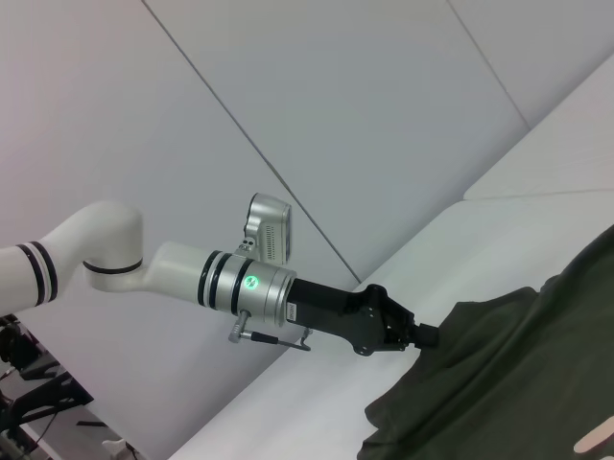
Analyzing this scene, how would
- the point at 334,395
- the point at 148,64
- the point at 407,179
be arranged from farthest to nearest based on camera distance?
the point at 407,179 > the point at 148,64 > the point at 334,395

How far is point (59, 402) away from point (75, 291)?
3.326ft

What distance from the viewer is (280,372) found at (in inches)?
32.40

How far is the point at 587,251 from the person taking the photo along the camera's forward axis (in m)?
0.517

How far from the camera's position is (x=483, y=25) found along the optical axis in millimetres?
961

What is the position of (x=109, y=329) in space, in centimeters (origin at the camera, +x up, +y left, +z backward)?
(-13.8, 28.7, -82.9)

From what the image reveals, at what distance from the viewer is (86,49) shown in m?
0.791

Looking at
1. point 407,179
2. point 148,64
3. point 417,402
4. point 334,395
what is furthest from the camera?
point 407,179

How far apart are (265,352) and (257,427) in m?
0.182

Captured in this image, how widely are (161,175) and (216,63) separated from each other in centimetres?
18.0

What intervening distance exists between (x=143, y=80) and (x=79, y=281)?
0.294 m

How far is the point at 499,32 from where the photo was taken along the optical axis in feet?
3.182

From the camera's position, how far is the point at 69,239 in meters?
0.542

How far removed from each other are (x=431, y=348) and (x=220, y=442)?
1.130 feet

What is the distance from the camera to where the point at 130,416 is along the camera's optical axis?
84.5 centimetres

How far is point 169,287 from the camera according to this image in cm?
58.5

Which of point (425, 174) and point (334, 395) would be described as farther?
point (425, 174)

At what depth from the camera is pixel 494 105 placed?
3.205ft

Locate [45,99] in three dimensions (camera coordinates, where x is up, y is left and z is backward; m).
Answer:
(0.177, 0.355, -0.781)

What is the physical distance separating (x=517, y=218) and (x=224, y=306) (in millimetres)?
380

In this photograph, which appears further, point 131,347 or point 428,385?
point 131,347

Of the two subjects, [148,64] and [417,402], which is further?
[148,64]

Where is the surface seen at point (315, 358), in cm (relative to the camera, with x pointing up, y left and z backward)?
(-17.0, -0.4, -77.8)
